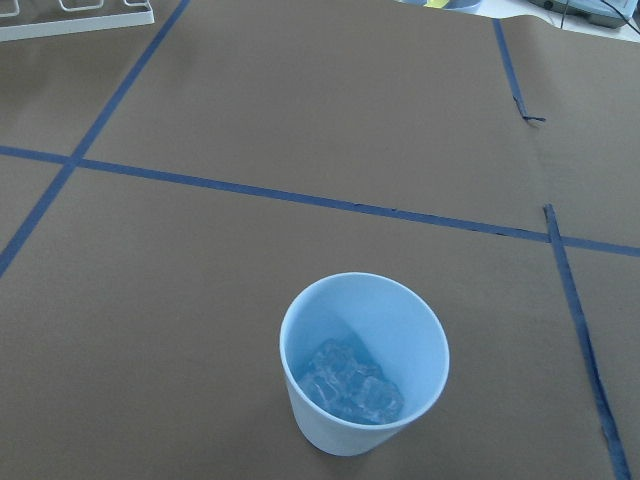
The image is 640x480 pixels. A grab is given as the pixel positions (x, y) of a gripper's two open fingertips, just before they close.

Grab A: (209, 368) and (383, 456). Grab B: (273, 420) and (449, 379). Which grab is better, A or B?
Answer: B

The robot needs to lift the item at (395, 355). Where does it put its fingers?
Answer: [[271, 373], [414, 437]]

